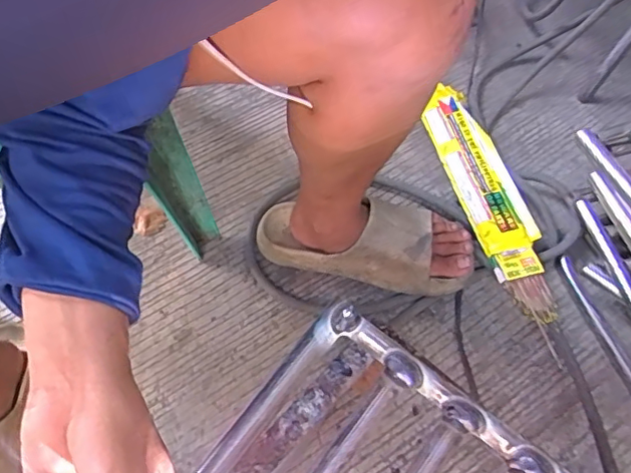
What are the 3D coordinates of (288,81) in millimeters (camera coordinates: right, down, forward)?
(-21, -117, 426)

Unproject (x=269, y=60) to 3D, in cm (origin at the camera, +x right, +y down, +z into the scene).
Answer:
(-3.2, -12.2, 39.0)

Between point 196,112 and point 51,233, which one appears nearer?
point 51,233

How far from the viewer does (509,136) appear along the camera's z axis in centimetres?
94.4

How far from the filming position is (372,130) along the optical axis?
0.447 metres

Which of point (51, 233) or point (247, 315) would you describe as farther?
point (247, 315)

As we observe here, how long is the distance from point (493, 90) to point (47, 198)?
0.821m

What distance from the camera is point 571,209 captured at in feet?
2.697

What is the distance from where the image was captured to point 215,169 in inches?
35.41

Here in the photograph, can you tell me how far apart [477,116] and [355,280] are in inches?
13.72

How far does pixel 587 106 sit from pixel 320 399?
76.5cm

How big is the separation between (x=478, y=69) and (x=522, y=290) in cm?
44.6

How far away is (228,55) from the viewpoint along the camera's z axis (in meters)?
0.405

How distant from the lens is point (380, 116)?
1.395ft

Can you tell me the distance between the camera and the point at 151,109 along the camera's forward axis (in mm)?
406

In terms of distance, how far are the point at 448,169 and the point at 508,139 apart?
0.164 m

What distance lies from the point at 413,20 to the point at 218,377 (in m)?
0.535

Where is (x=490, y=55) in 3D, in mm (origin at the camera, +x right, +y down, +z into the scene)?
(325, -338, 1066)

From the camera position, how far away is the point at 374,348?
0.425m

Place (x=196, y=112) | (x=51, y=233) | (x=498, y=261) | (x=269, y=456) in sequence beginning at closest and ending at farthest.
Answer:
(x=51, y=233) < (x=269, y=456) < (x=498, y=261) < (x=196, y=112)

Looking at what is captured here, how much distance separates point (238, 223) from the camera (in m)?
0.841

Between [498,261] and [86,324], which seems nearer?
[86,324]

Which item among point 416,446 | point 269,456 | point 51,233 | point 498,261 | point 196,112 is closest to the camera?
point 51,233
